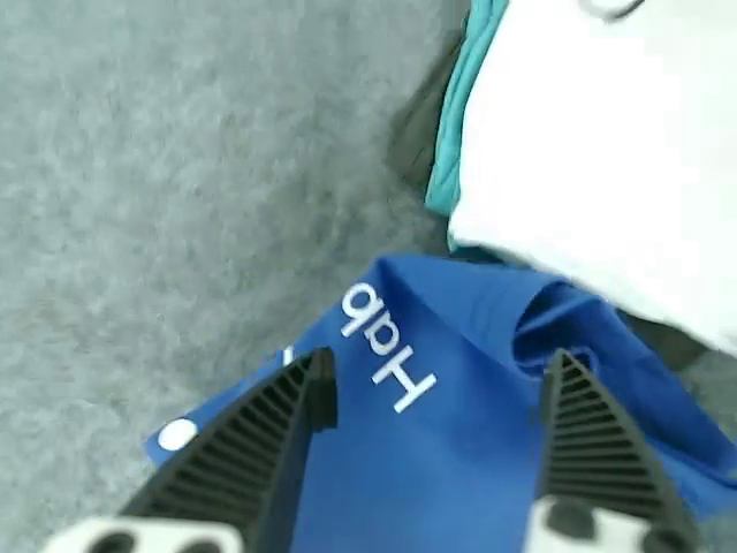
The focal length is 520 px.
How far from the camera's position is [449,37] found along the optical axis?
0.838 ft

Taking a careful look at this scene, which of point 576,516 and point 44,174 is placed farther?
point 44,174

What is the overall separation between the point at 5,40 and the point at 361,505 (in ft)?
0.95

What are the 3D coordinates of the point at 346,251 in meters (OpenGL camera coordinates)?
(-0.010, 0.012, -0.239)

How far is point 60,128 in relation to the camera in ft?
0.84

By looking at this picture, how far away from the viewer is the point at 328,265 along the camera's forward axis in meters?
0.24

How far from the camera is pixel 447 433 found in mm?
216

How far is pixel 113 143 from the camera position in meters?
0.26

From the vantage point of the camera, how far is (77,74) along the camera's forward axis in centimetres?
26.2

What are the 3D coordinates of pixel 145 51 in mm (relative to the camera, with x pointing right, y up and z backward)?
(-112, 114, -263)

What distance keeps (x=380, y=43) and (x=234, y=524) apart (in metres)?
0.23

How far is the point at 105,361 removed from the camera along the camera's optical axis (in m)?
0.23

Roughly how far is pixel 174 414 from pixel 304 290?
0.08 m

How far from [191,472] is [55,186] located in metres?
0.22

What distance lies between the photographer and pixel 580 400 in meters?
0.11

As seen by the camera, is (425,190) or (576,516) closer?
(576,516)

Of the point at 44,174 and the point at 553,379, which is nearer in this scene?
the point at 553,379

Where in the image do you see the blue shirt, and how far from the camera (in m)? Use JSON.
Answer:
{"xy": [460, 461], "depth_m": 0.215}
